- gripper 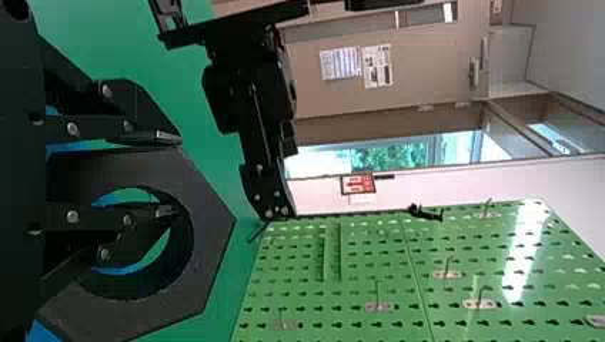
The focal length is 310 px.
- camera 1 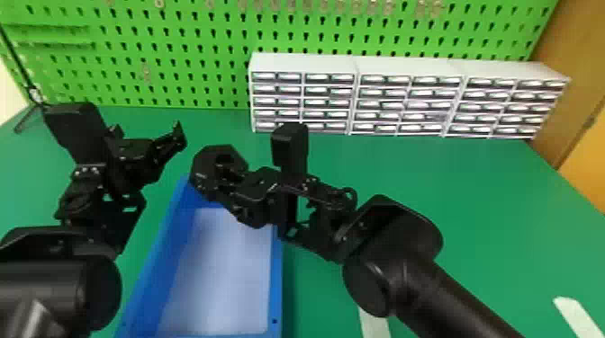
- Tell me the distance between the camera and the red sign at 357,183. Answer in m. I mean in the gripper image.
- ~1.60 m.
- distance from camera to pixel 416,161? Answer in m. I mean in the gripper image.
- ~4.03 m.
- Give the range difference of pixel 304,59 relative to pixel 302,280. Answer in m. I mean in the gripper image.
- ~1.50 m.
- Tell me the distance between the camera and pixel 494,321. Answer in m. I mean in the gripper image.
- ~0.72 m.
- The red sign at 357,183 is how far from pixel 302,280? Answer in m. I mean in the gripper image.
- ~0.79 m.
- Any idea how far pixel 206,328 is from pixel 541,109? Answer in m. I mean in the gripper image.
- ~2.81 m.
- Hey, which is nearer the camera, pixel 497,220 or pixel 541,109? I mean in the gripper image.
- Pixel 497,220.
